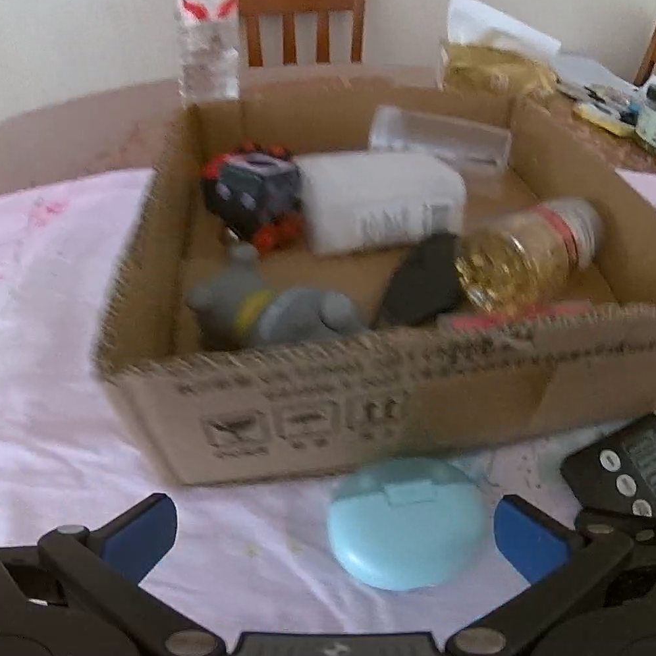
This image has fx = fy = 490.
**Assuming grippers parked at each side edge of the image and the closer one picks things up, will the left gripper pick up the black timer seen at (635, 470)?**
no

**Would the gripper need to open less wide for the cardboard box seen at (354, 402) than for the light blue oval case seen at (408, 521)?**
no

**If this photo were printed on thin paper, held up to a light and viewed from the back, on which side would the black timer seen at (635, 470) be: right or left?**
left

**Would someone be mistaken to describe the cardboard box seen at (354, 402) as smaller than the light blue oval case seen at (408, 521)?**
yes

